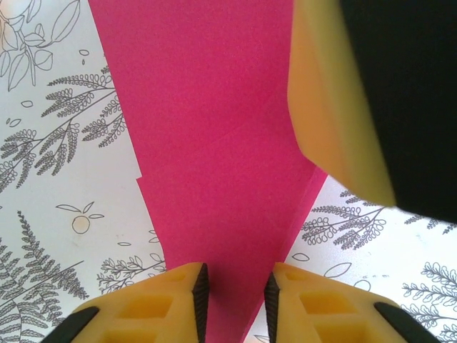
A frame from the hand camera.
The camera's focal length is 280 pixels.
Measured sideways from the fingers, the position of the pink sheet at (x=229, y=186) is 0.1 inches left.
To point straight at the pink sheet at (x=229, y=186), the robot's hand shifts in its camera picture up.
